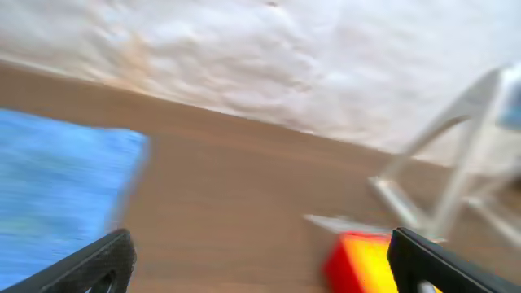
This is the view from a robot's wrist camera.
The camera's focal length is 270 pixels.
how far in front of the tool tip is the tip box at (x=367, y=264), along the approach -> That'd be 0.127 m.
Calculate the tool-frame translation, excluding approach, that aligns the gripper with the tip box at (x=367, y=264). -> Move 0.109 m right and 0.157 m down.
